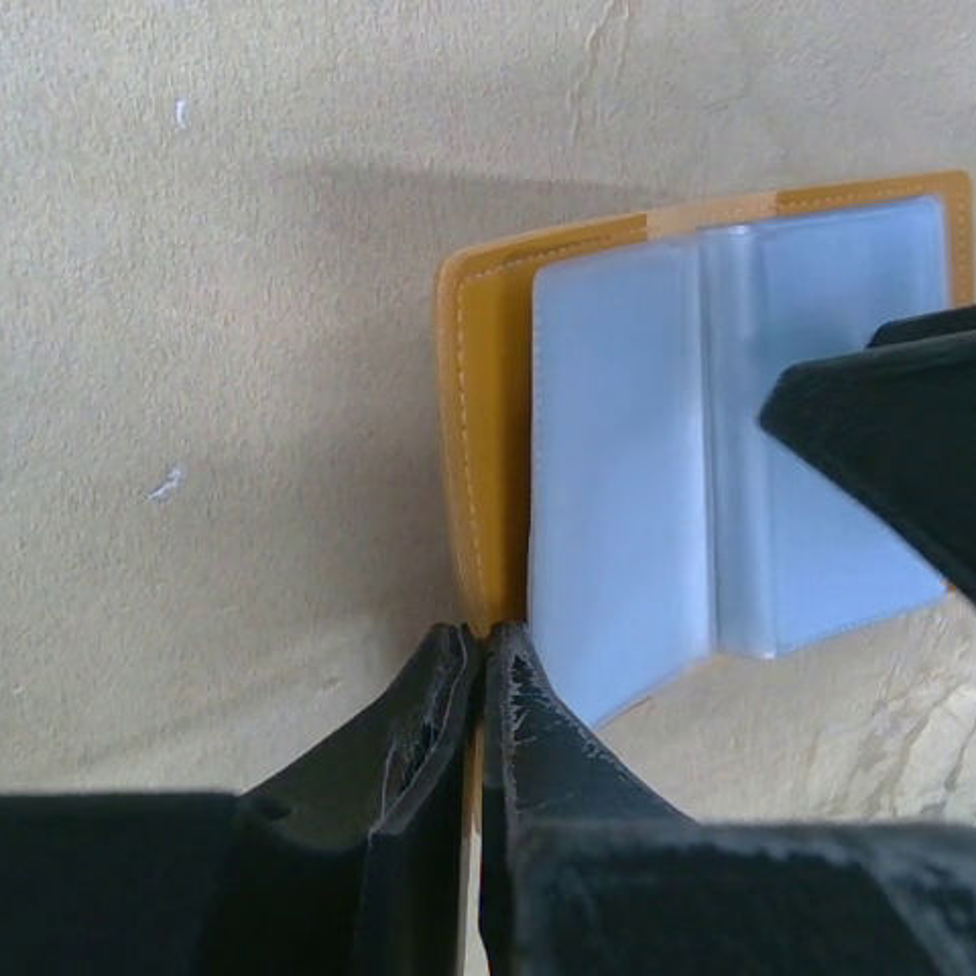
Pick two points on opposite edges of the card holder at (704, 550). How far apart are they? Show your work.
Actual size ≈ 9.3 cm
Opposite edges: (708, 228), (775, 655)
Apparent size = √((775 - 708)² + (655 - 228)²) = 432 px
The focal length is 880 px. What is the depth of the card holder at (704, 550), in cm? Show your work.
Depth = focal length × actual size / apparent size = 880 × 9.3 / 432 = 18.9 cm
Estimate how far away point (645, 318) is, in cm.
15.7
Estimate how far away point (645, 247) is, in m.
0.157
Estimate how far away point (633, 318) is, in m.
0.154
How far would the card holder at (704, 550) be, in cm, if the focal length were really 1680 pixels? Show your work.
Depth = focal length × actual size / apparent size = 1680 × 9.3 / 432 = 36.2 cm
